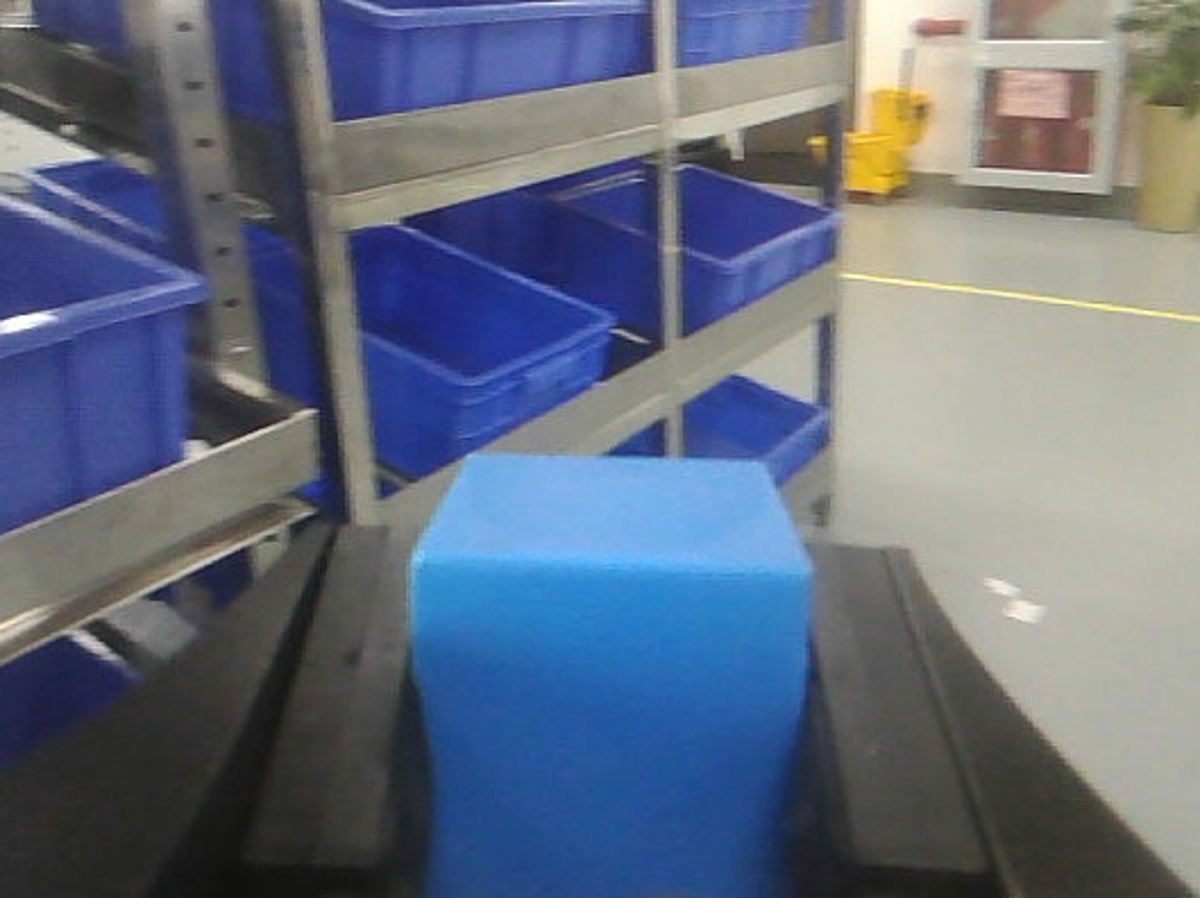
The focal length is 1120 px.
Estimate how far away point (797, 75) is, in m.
1.906
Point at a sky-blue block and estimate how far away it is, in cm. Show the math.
Position in the image: (611, 606)
Edge pixels: (418, 683), (803, 693)
Apparent size = √((803 - 418)² + (693 - 683)²) = 385 px
Physical size ≈ 3.3 cm
Distance from the camera = focal length · physical size / apparent size = 1120 · 3.3 / 385 = 9.6 cm
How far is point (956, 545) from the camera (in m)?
2.234
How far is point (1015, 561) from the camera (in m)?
2.163
